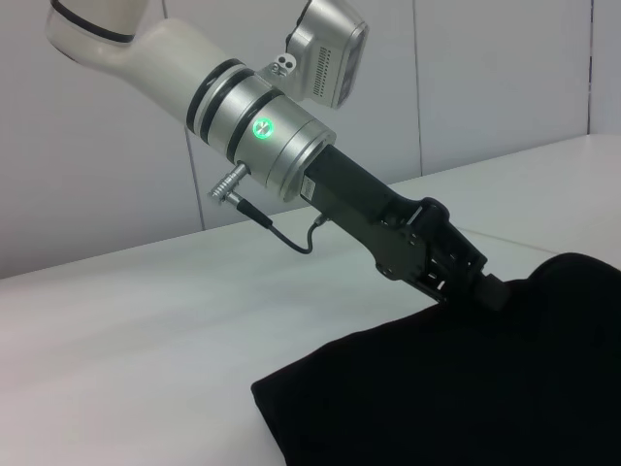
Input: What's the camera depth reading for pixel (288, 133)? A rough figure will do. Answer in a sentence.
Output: It's about 42 cm away.
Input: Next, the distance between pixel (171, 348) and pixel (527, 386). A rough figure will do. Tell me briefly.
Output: Roughly 27 cm.
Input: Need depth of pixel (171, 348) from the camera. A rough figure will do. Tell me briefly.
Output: Roughly 48 cm from the viewpoint.
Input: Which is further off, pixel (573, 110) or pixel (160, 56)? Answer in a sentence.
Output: I'd go with pixel (573, 110).
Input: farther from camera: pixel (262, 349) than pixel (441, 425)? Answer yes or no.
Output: yes
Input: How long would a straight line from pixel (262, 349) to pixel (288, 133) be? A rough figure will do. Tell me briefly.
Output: 17 cm
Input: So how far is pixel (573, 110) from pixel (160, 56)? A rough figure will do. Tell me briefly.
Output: About 96 cm, straight-line.
